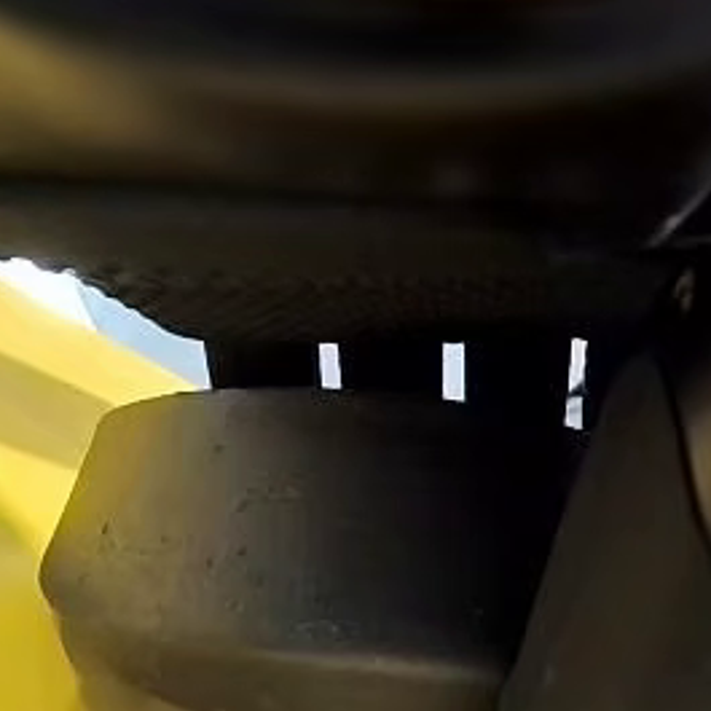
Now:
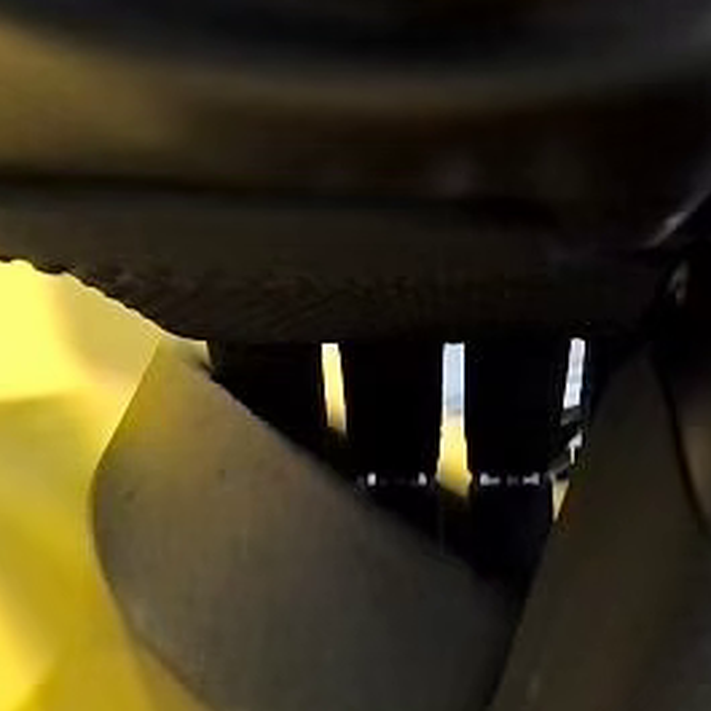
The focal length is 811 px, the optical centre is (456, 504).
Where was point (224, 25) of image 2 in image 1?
on the gripper
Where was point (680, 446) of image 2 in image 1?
on the gripper
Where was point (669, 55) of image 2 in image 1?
on the gripper
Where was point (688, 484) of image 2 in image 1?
on the gripper
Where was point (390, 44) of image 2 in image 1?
on the gripper
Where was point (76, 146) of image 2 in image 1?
on the gripper
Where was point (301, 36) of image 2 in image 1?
on the gripper
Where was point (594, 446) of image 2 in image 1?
on the gripper
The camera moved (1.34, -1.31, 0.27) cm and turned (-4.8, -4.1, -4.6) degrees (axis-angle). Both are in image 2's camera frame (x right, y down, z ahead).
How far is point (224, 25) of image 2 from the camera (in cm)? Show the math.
Match in image 1: it moves with the camera, so can't triangulate
Depth ~ 4.5 cm
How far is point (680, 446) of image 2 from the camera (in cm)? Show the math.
Match in image 1: it moves with the camera, so can't triangulate
Depth ~ 6.5 cm
